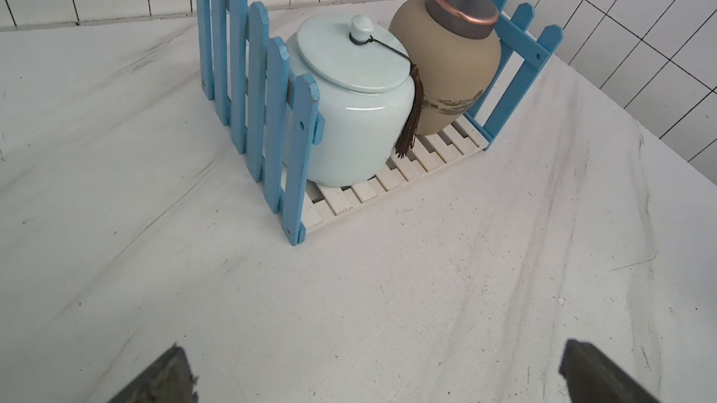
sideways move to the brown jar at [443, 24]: right: 3 inches
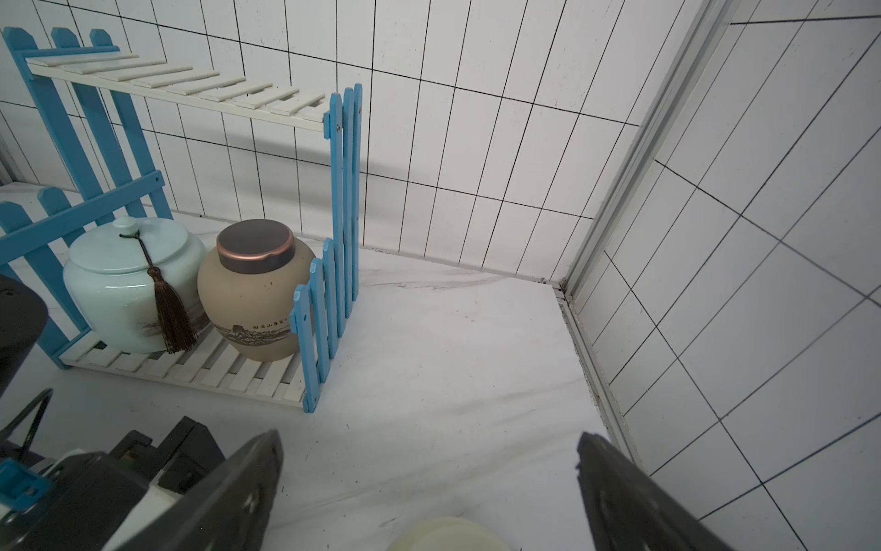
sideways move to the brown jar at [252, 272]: left: 7 inches
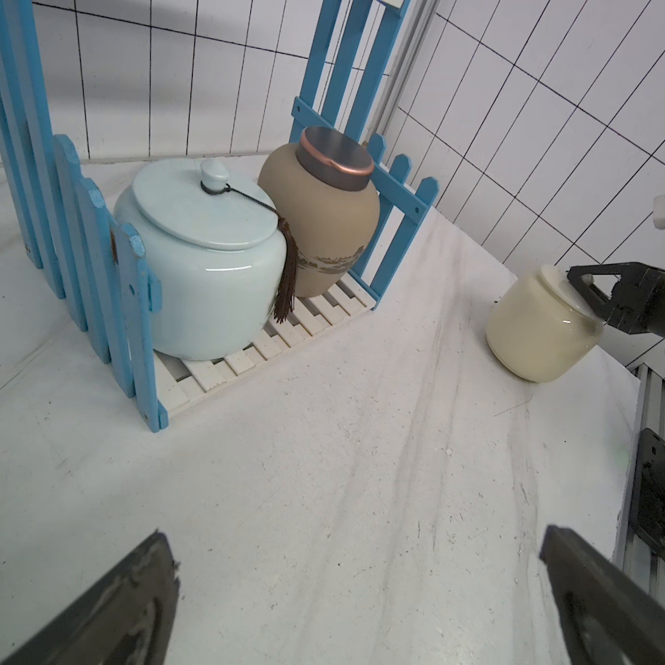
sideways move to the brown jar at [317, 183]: left: 1 inch
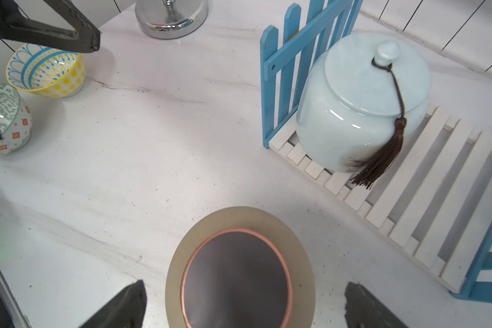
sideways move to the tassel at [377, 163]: right: 5 inches
